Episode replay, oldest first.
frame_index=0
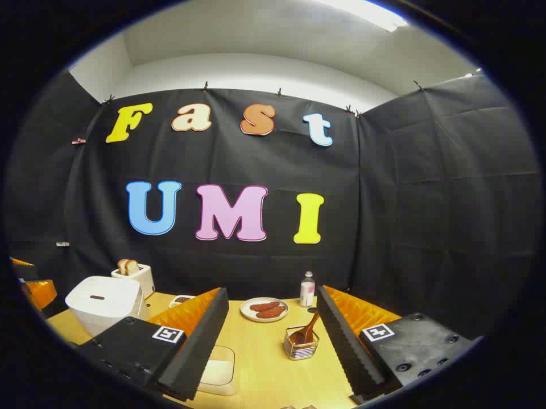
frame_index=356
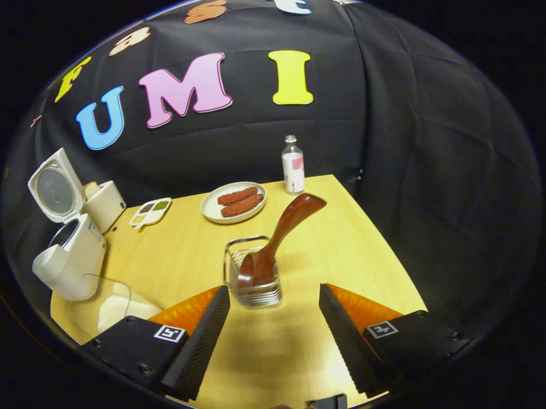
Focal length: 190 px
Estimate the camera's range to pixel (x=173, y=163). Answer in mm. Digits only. 665
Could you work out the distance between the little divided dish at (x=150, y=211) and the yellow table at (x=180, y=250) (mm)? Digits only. 291
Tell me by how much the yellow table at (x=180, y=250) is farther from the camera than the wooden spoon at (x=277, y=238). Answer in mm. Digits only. 199
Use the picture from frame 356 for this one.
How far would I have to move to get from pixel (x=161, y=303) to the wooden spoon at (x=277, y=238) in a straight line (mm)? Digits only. 301
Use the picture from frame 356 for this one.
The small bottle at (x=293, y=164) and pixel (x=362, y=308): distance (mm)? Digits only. 460
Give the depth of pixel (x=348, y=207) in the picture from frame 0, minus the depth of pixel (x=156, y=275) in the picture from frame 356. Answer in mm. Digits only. 745
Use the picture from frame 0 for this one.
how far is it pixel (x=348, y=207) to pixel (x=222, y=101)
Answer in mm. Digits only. 1090
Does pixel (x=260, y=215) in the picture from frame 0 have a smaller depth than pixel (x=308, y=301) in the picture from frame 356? No.
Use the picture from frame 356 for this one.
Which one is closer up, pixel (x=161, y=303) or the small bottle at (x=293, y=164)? pixel (x=161, y=303)
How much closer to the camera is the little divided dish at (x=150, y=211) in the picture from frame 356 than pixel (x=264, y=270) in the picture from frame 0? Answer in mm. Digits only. 336
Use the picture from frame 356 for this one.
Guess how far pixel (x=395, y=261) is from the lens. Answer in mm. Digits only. 286
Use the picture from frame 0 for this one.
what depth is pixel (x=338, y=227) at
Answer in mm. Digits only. 1042
